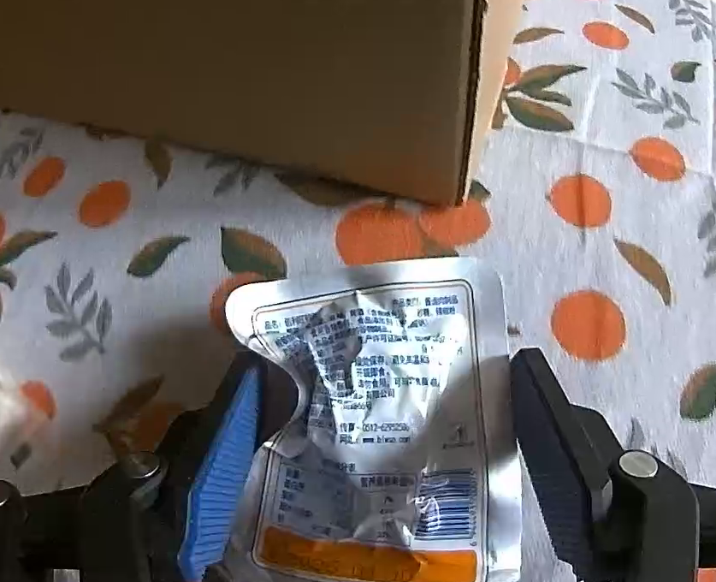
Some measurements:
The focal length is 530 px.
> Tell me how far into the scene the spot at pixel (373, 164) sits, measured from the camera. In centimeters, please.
14.3
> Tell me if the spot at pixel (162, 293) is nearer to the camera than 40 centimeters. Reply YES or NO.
YES
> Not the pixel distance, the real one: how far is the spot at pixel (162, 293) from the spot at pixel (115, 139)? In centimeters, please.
7.6
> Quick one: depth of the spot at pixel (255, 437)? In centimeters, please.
10.8
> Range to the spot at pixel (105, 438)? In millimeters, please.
128
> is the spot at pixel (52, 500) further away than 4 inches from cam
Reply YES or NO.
NO
